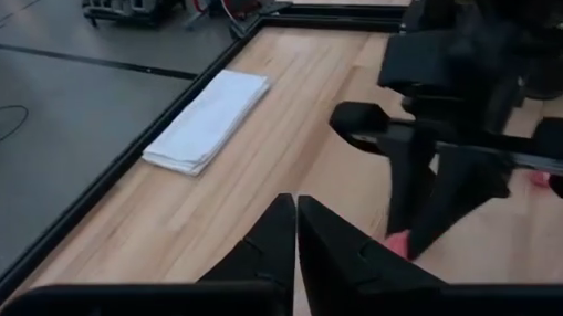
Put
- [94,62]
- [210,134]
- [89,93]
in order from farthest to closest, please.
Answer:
[94,62] → [89,93] → [210,134]

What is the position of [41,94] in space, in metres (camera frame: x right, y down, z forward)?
(-1.909, -0.506, 2.720)

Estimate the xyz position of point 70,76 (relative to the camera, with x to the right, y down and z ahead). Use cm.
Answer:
(-174.6, -67.2, 284.1)

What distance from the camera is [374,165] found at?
485 millimetres

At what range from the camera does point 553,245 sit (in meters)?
0.374

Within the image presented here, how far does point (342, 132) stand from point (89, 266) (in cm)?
36.5

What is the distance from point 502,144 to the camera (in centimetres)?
22.3

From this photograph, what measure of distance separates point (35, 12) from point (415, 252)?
5348 millimetres

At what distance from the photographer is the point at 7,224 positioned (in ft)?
5.906

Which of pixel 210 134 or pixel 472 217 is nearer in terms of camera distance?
pixel 472 217

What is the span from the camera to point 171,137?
1.887ft

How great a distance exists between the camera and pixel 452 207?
0.790ft

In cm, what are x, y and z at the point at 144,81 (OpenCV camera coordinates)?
(-101.1, -56.6, 257.1)

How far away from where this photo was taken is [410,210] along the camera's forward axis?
25.9 cm

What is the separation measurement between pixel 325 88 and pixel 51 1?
5130 mm

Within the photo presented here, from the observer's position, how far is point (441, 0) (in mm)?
637

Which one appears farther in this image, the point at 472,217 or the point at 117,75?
the point at 117,75

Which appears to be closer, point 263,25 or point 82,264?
point 82,264

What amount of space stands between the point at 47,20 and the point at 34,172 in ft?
9.025

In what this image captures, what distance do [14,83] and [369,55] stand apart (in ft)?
11.130

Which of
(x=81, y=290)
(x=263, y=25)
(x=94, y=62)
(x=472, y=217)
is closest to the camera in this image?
(x=81, y=290)

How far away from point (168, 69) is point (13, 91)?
1.415 meters

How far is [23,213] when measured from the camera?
6.009 feet
